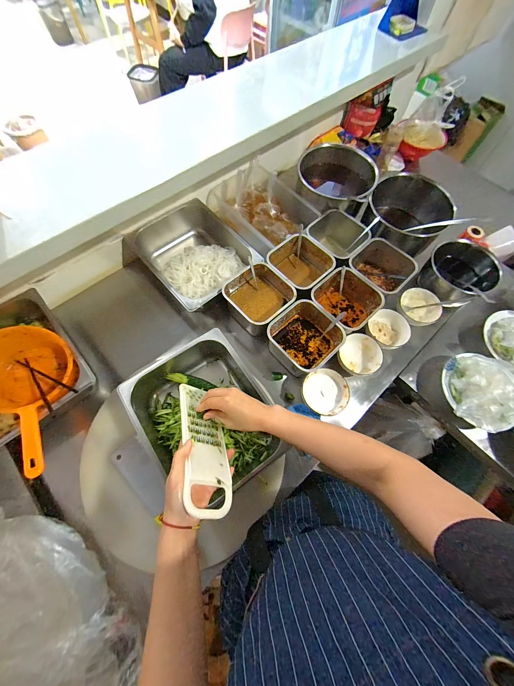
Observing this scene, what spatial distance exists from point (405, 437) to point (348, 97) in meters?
1.108

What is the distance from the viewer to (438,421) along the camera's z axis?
0.672 metres

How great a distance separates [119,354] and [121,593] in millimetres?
545

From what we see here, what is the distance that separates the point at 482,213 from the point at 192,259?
3.754 feet

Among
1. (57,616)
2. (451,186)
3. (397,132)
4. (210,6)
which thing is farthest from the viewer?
(210,6)

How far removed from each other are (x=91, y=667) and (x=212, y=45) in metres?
3.144

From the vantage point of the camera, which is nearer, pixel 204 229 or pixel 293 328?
pixel 293 328

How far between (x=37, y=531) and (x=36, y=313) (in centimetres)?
53.5

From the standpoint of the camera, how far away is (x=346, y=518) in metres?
0.428

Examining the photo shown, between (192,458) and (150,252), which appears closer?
(192,458)

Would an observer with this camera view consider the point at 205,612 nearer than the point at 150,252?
Yes

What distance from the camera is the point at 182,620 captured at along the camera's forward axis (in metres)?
0.300

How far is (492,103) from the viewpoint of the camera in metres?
1.707

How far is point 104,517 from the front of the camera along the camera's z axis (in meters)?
0.529

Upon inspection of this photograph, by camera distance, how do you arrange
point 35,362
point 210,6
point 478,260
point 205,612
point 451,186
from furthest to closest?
point 210,6 → point 451,186 → point 478,260 → point 35,362 → point 205,612

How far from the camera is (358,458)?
0.357 metres

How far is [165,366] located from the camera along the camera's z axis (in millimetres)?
597

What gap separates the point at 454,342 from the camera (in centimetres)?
71.5

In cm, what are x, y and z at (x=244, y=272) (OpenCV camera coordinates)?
(-3.5, -19.3, 67.2)

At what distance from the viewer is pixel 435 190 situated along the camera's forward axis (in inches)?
29.31

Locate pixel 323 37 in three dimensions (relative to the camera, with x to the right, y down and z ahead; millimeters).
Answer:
(489, -2231, 1786)

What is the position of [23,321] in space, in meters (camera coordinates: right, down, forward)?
(-0.643, -0.060, 0.672)

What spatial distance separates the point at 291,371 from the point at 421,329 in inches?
16.30
